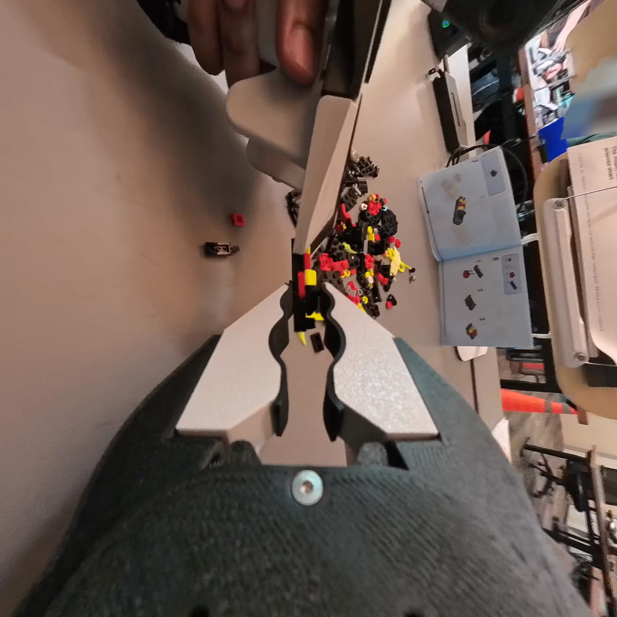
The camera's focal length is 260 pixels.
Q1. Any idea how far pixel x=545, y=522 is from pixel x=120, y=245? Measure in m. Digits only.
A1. 5.594

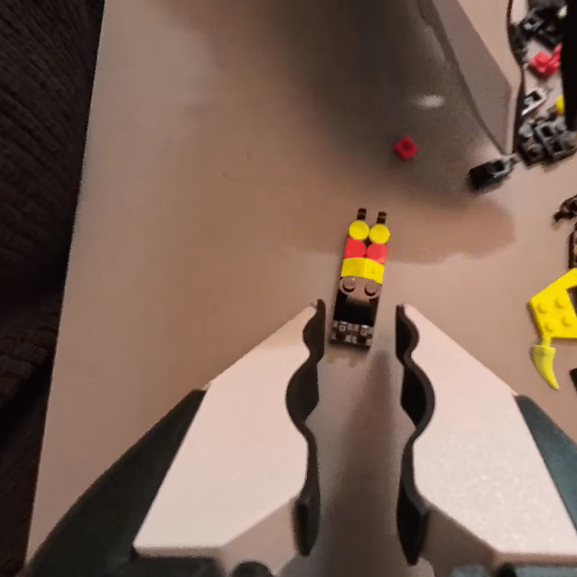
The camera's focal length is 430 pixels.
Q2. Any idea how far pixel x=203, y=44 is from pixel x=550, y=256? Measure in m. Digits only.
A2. 0.176

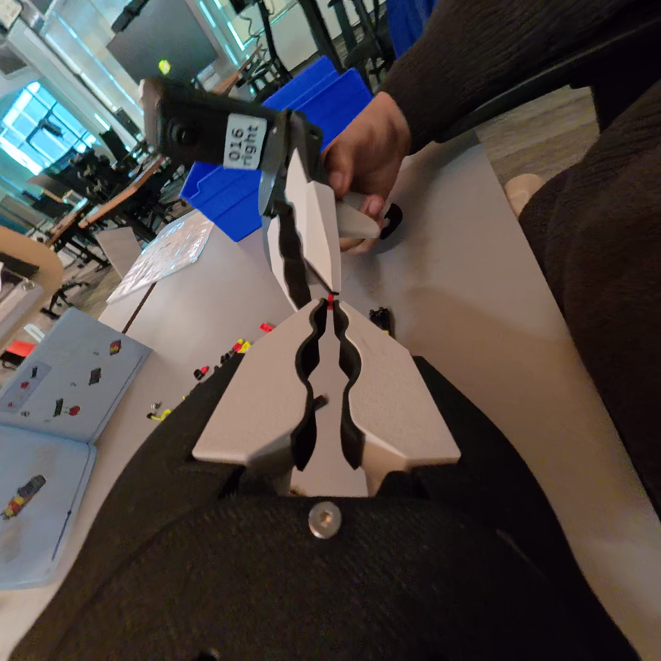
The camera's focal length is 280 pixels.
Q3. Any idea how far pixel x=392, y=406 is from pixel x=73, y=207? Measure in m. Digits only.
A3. 5.236

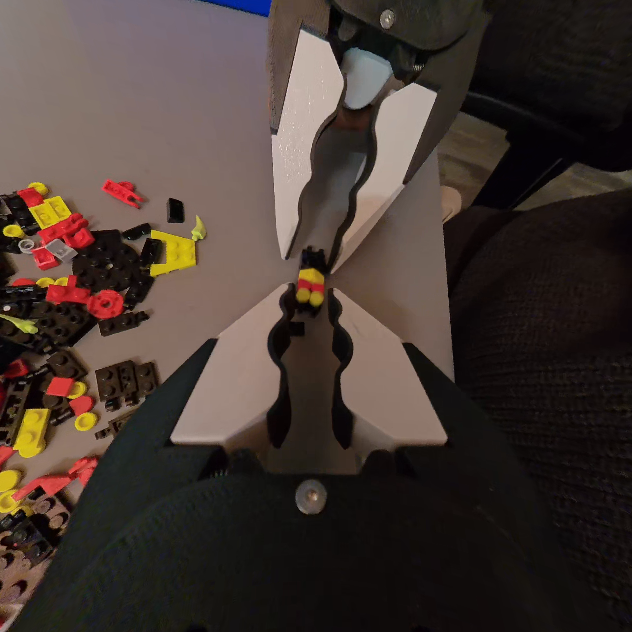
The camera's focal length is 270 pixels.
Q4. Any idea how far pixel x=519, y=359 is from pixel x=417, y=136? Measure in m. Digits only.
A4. 0.127

